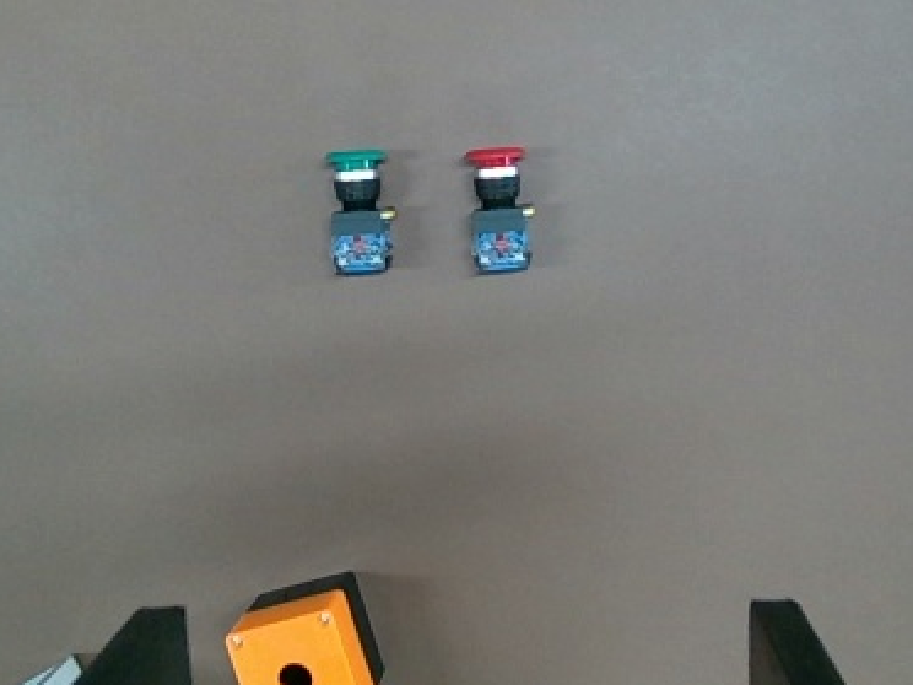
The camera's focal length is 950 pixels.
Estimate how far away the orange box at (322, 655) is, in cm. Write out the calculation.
Physical span ≈ 8.7 cm
Endpoints: (239, 682), (373, 640)
Apparent span = √((373 − 239)² + (682 − 640)²) = 140 px
Depth = focal length × physical span / apparent span = 950 × 8.7 / 140 = 59.0 cm
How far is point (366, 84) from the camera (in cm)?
62.3
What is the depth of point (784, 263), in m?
0.621
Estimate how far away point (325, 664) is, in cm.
59.6
